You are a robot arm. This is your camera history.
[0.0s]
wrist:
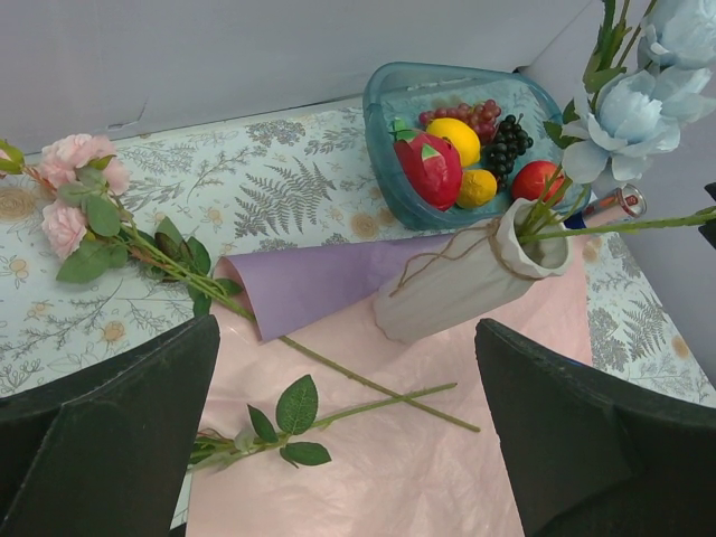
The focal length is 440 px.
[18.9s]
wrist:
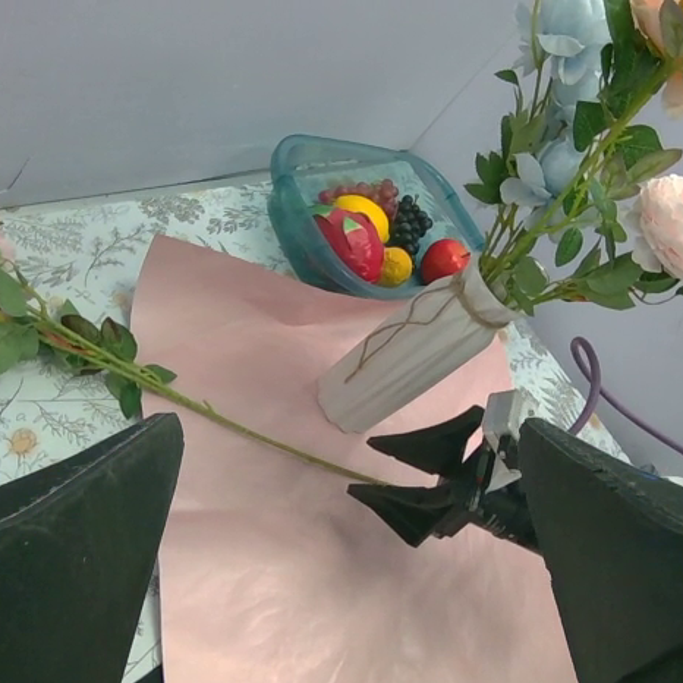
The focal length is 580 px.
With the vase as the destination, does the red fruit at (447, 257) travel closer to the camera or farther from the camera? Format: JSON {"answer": "closer"}
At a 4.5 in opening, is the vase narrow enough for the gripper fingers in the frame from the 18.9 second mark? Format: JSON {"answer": true}
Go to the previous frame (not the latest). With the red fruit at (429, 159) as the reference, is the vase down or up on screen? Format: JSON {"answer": "down"}
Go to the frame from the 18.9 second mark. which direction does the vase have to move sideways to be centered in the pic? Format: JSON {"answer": "left"}
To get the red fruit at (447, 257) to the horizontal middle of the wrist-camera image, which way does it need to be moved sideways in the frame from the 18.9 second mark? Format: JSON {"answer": "left"}
